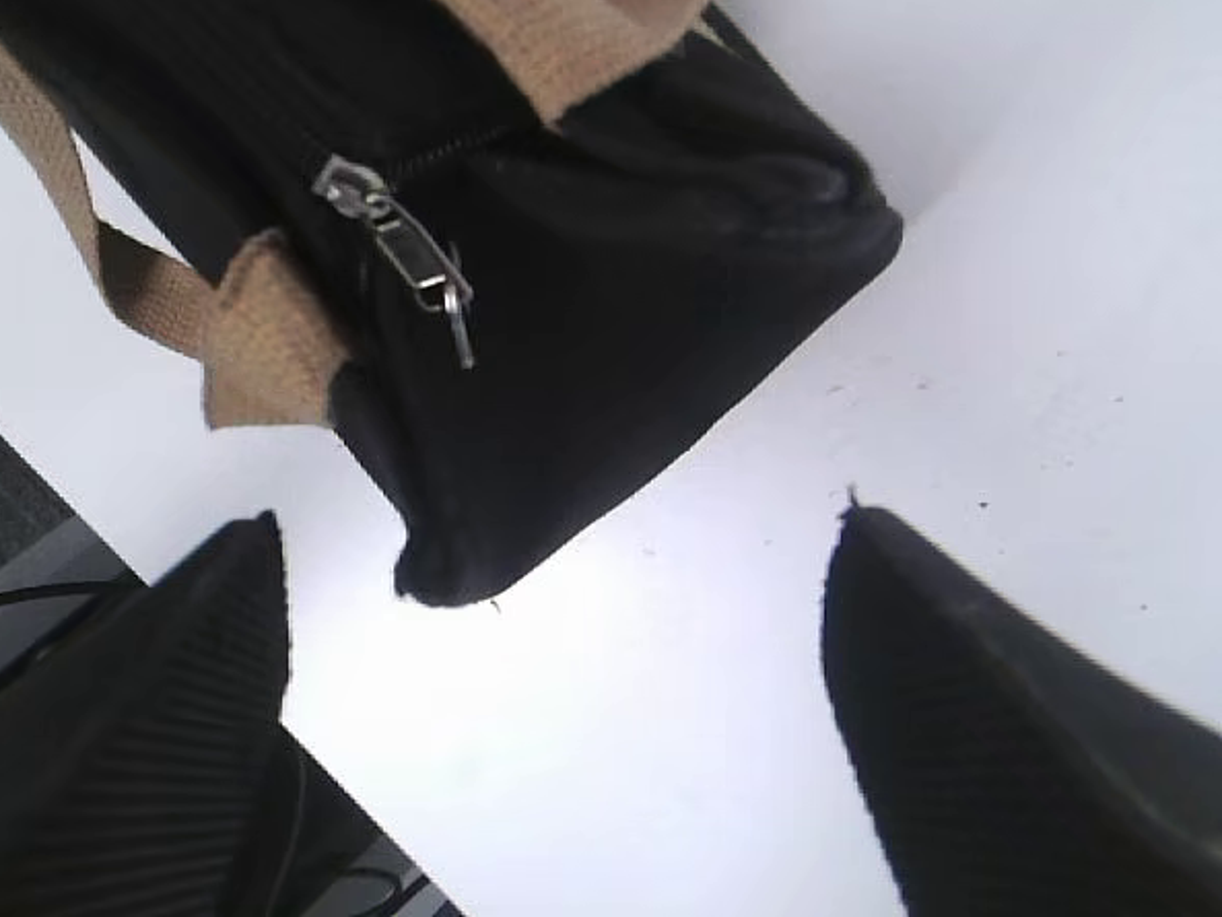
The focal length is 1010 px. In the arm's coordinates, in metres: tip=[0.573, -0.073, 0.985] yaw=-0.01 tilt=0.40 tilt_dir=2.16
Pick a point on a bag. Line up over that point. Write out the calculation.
Bag: pixel (427, 153)
Spot straight below the gripper: (698, 398)
Gap right in the picture ~ -0.034 m
Gap up in the picture ~ 0.060 m
Picture right, in the arm's axes = (cos(yaw), sin(yaw)) = (cos(-0.01), sin(-0.01)) = (1.000, -0.010)
Picture up, in the arm's axes = (-sin(yaw), cos(yaw)) = (0.010, 1.000)
Move = gap right * picture right + gap up * picture up = -0.034 * (1.000, -0.010) + 0.060 * (0.010, 1.000) = (-0.033, 0.060) m
Goal = tip + move = (0.573, -0.073) + (-0.033, 0.060) = (0.540, -0.013) m
Length of the move = sqrt((-0.033)**2 + 0.060**2) = 0.068 m
Lined up before moving (within 0.02 m)? 0.068 >= 0.02, so no
